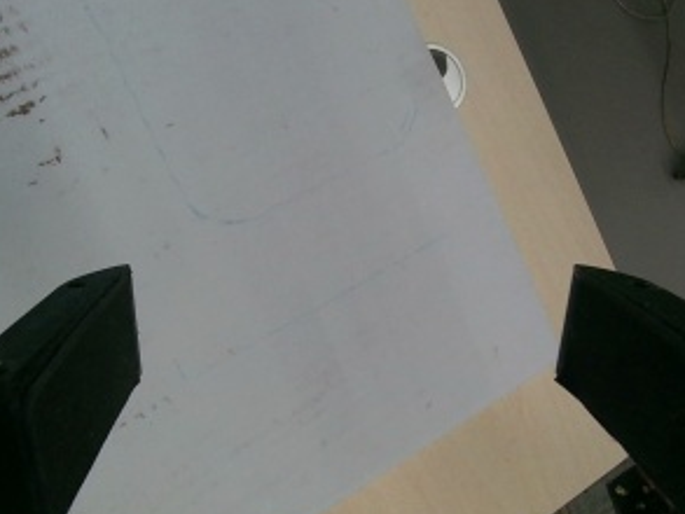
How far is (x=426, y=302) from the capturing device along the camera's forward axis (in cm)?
36.3

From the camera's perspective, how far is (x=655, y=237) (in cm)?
128.6

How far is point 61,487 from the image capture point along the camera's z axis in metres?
0.068

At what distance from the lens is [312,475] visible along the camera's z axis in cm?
33.4

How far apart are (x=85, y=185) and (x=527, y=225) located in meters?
0.324

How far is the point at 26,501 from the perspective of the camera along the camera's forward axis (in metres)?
0.062

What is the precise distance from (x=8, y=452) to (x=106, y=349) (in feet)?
0.077

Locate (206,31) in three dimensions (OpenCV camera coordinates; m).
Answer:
(-0.088, -0.145, 0.321)

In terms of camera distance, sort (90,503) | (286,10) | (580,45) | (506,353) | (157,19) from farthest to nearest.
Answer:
(580,45) > (506,353) > (286,10) > (157,19) > (90,503)

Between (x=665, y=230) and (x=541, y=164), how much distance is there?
3.508 ft

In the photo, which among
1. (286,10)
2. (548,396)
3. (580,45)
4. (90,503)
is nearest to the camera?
(90,503)

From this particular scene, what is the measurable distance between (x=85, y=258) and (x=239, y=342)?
0.353 ft

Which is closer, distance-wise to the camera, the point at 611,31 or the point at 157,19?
the point at 157,19

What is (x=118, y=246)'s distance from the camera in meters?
0.300

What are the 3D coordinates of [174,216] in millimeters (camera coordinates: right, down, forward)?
(-106, -26, 311)

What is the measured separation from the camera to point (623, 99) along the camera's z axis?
1.269 metres

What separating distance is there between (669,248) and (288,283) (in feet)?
4.172

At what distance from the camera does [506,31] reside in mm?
420

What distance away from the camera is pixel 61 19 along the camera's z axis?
0.965 ft

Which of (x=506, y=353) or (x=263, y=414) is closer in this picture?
(x=263, y=414)

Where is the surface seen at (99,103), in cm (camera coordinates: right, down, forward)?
(-14.9, -9.4, 29.9)

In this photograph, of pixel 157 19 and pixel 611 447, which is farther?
pixel 611 447

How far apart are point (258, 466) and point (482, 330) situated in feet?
0.600
